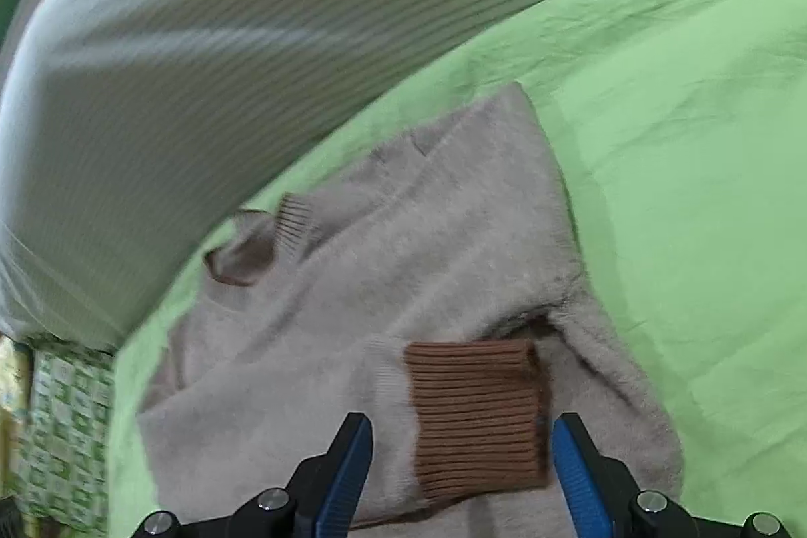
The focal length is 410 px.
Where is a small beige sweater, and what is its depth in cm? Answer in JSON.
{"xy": [399, 303], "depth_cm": 22.9}
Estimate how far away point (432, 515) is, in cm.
17.7
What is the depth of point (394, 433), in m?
0.188
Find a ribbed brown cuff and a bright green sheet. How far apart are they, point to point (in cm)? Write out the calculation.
Ribbed brown cuff: pixel (479, 413), depth ≈ 17.1 cm
Bright green sheet: pixel (766, 210), depth ≈ 15.2 cm
Gap across the image ≈ 16.6 cm
Depth gap = 17.1 - 15.2 = 1.9 cm
Total distance = √(gap across the image² + depth gap²) = √(16.6² + 1.9²) = 16.7 cm
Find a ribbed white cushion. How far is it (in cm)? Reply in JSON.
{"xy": [199, 77], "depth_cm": 23.7}
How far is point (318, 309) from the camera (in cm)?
26.6
